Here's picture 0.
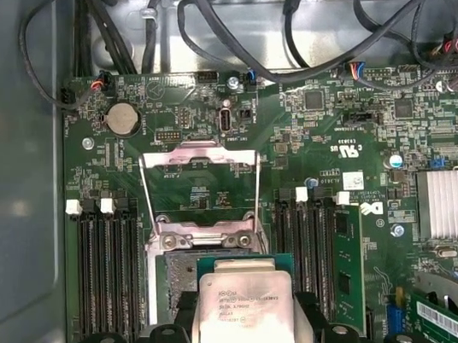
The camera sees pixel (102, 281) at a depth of 21 cm.
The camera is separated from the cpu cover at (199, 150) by 22 cm.
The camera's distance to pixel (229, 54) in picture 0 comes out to 23 cm.
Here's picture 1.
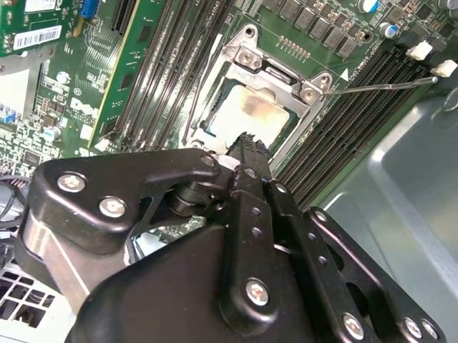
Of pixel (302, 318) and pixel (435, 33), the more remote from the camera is pixel (435, 33).
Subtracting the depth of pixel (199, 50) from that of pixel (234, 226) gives -9 cm.
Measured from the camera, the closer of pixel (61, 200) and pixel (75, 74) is pixel (61, 200).
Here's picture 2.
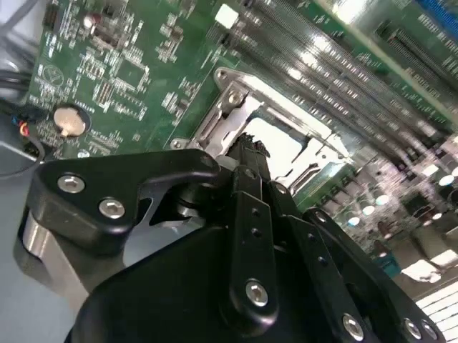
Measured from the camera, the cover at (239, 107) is 17 cm away.
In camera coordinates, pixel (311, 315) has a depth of 7 cm.
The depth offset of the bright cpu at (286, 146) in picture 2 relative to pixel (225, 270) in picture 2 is 11 cm.
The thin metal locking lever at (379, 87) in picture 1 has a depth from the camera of 18 cm.
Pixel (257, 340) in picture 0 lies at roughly 15 cm from the camera.
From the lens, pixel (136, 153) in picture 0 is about 22 cm away.
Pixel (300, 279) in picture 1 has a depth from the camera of 8 cm.
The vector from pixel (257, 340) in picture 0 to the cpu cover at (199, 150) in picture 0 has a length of 11 cm.
